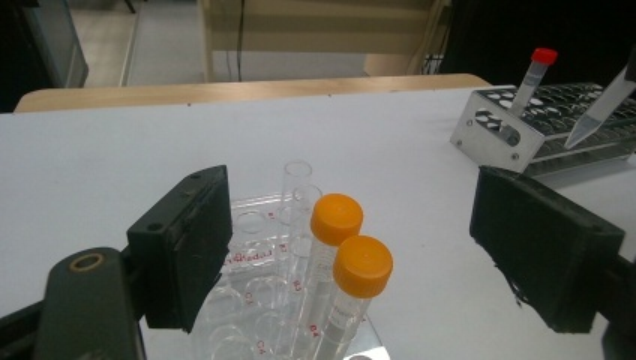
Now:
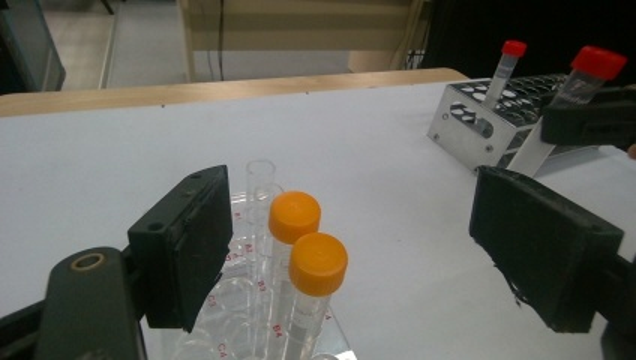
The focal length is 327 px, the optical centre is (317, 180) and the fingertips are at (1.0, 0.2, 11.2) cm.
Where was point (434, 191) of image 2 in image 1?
[458, 197]
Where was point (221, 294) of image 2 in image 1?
[257, 291]
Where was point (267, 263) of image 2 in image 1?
[300, 263]
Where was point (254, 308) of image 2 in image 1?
[288, 307]
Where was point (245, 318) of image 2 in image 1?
[276, 317]
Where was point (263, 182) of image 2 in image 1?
[299, 183]
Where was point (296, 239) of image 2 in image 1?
[341, 240]
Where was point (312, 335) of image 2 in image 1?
[348, 336]
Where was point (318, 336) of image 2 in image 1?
[354, 338]
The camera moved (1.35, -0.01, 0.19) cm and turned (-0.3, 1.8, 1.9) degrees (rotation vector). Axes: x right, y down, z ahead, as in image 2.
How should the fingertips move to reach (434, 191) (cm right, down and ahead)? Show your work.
Same point in image 1: (458, 197)
Lens distortion: small, but the parallax is too slight for a reliable depth
Depth by eye ≈ 34.8 cm
Right of the camera = (x − centre x) × depth / focal length = (434 − 317) × 34.8 / 327 = 12.5 cm
Down from the camera = (y − centre y) × depth / focal length = (191 − 180) × 34.8 / 327 = 1.2 cm
From the fingertips = (right, down, depth) − fingertips = (12.5, 1.2, 34.8) − (1.0, 0.2, 11.2) = (11.5, 1.0, 23.6) cm
Would closing now pinch that exact spot? no
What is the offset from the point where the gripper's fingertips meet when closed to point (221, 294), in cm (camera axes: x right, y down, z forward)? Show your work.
Same point in image 1: (257, 291)
Lens distortion: small
Without the rotation = (257, 291) rotated by (0.3, -1.8, -1.9) degrees = (250, 292)
Shift in x = 250 − 221 = 29 px
Pixels from centre = 250 − 317 = -67 px
Depth = (focal length × move right − pixels from centre × move ahead) / shift = (327 × 1.35 − (-67) × 0.19) / 29 = (441.45 − (-12.73)) / 29 = 454.18 / 29 = 15.7 cm
Right of the camera = (x − centre x) × depth / focal length = (221 − 317) × 15.7 / 327 = -4.6 cm
Down from the camera = (y − centre y) × depth / focal length = (294 − 180) × 15.7 / 327 = 5.5 cm
From the fingertips = (right, down, depth) − fingertips = (-4.6, 5.5, 15.7) − (1.0, 0.2, 11.2) = (-5.6, 5.3, 4.5) cm
Would closing now pinch that exact spot? no
